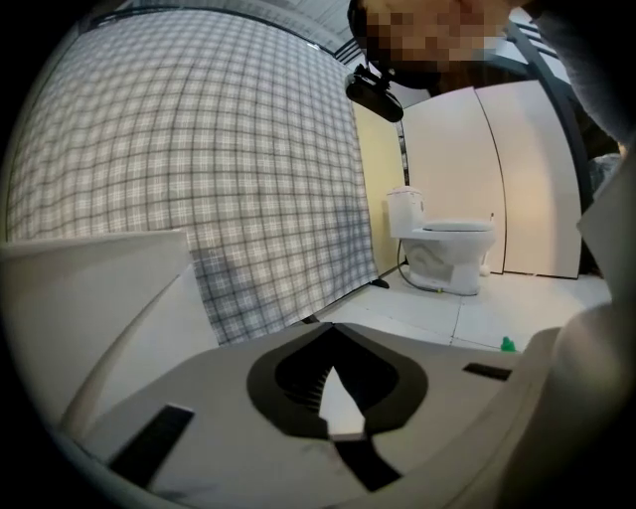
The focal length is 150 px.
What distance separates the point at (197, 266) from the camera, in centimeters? 35.6
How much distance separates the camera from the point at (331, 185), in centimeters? 67.0
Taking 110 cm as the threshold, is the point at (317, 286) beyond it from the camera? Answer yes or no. no
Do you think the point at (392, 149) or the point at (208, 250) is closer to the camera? point at (208, 250)
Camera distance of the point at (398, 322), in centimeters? 58.7
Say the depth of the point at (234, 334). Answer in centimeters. 42.4
